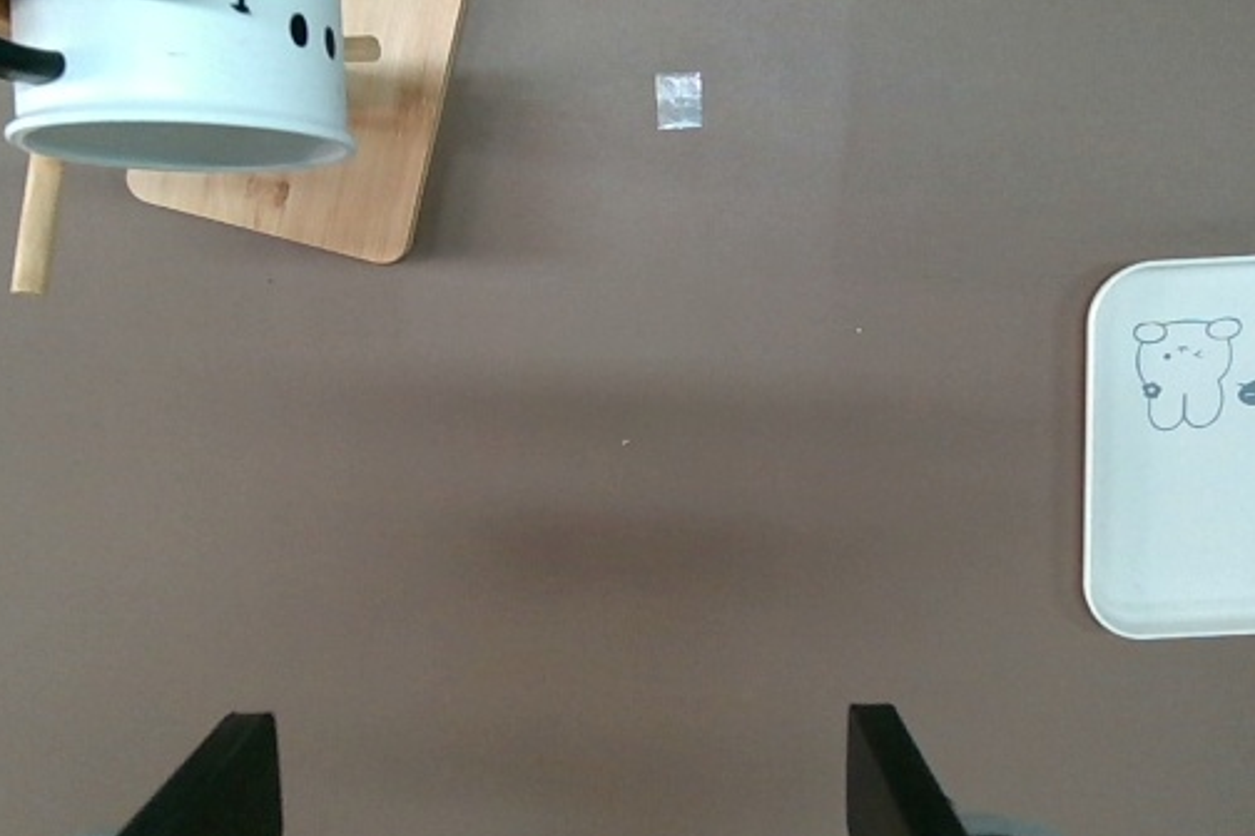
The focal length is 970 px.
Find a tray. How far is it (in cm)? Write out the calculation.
Position in the image: (1251, 379)
Opposite edges: (1251, 257), (1251, 633)
Size in pixels = 633 - 257 = 376 px
Physical size ≈ 21.9 cm
Depth = focal length · physical size / size in pixels = 970 · 21.9 / 376 = 56.5 cm
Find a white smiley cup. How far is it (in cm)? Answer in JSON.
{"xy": [178, 43], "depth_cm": 24.6}
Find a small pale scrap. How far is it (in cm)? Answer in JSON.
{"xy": [681, 108], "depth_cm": 52.7}
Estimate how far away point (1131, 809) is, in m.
0.58
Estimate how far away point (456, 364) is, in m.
0.55
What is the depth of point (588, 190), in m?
0.54
